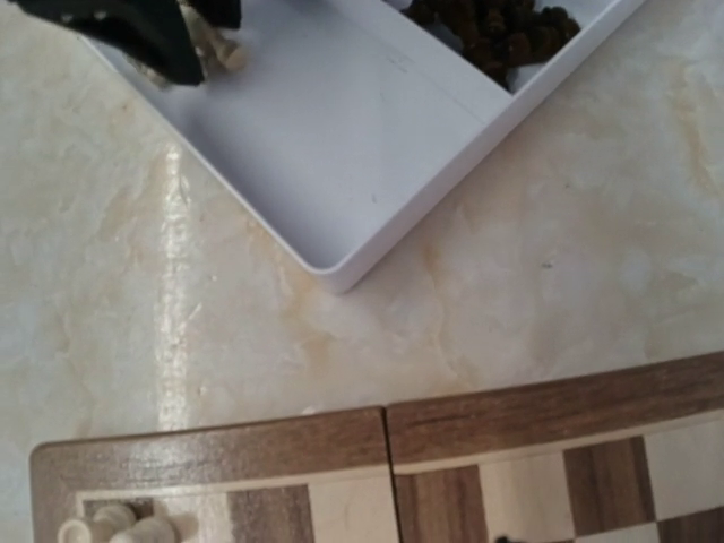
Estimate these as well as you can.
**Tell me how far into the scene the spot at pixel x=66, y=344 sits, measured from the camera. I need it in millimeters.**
around 243 mm

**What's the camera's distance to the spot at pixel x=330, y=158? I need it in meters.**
around 0.249 m

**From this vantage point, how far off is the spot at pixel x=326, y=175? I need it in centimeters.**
around 24.7 cm

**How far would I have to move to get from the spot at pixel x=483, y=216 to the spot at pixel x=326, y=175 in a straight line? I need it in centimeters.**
around 6.9 cm

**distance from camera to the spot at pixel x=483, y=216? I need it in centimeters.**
around 23.7 cm

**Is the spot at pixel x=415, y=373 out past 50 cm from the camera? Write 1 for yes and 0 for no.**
0

